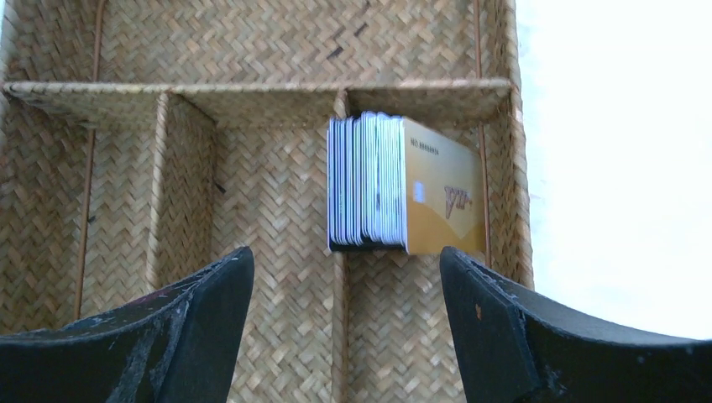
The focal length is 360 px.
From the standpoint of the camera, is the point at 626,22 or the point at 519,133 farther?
the point at 626,22

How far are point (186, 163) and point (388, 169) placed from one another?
111mm

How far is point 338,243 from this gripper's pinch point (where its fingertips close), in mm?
8

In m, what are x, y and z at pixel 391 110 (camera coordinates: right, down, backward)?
(0.019, -0.051, -0.198)

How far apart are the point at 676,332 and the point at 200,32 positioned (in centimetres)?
34.4

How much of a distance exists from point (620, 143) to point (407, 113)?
5.27 inches

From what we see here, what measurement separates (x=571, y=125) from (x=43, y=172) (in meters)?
0.31

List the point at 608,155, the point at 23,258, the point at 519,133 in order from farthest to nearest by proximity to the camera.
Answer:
the point at 608,155, the point at 23,258, the point at 519,133

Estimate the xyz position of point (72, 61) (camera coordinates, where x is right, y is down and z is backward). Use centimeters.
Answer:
(-17.5, -8.8, -22.1)

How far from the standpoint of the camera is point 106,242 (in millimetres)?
225

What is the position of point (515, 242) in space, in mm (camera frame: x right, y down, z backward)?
(73, 18, -167)

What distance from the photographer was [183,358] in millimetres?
86

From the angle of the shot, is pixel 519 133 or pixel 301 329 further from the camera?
pixel 301 329

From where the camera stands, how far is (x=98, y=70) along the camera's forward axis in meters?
0.24

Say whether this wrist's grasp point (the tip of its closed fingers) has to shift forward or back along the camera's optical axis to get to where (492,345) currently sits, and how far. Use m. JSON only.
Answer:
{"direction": "back", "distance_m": 0.055}

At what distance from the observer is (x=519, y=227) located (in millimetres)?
162

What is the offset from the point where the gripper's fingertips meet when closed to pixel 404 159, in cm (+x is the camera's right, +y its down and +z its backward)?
(2.4, -3.9, -0.4)

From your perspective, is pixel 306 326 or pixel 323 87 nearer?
pixel 323 87

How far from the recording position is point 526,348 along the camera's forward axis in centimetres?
7.6

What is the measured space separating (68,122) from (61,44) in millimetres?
46

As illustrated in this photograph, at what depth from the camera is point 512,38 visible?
170mm

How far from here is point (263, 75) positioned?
233 mm

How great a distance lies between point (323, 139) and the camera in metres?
0.23

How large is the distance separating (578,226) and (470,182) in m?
0.07

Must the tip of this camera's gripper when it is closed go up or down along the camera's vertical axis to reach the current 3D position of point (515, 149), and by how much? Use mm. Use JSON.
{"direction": "up", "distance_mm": 46}

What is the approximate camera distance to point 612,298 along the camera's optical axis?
20.8cm

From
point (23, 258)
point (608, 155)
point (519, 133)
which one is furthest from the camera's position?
point (608, 155)
